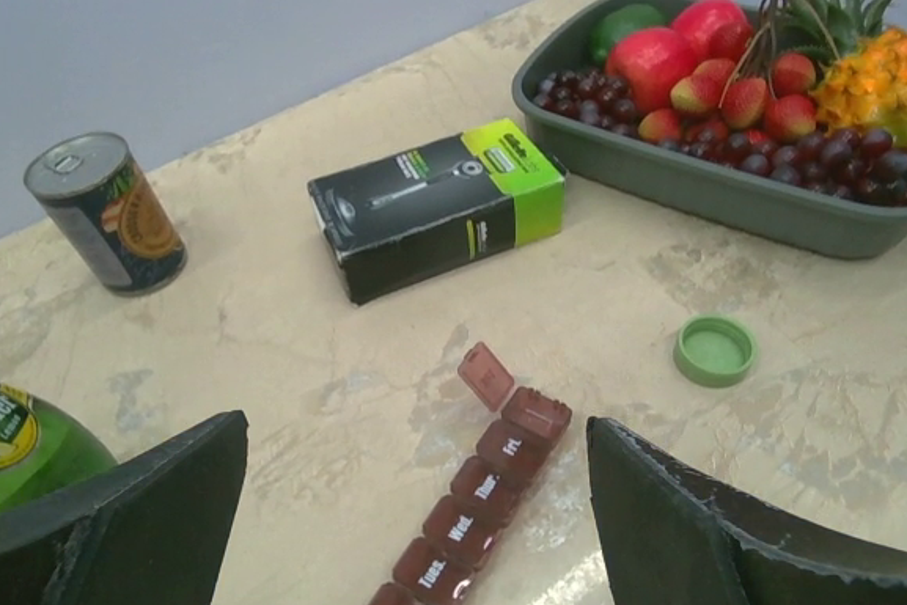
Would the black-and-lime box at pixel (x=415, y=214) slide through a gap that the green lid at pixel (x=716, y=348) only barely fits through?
No.
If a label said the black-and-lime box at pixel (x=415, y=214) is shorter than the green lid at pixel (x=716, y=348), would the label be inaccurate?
Yes.
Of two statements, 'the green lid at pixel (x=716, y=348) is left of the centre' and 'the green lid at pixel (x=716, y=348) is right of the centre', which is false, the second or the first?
The first.
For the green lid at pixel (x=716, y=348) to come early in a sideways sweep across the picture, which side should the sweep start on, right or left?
Right.
